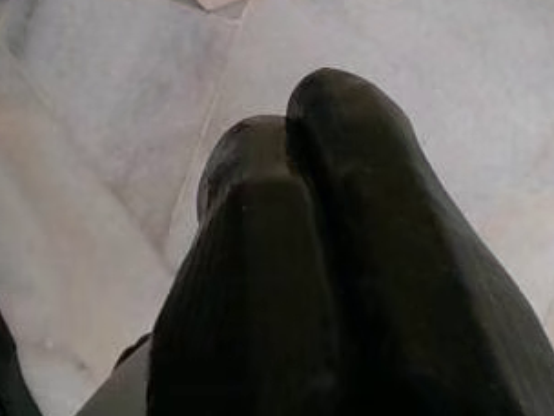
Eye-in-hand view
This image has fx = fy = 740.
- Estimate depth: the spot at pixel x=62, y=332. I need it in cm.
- Approx. 67.5 cm.
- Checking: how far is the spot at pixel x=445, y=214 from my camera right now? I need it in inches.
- Approx. 2.8 in.
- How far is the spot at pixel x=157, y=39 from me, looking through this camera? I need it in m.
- Approx. 0.647 m.
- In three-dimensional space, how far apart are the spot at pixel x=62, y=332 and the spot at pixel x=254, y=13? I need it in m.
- Approx. 0.337 m.
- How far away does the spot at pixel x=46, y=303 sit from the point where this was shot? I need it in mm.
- Approx. 674 mm.
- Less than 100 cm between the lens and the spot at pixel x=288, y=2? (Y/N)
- Y.
